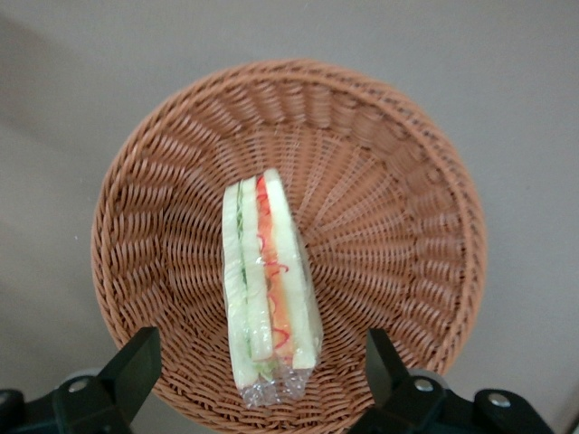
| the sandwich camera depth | 22 centimeters. |
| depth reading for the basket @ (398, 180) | 29 centimeters. |
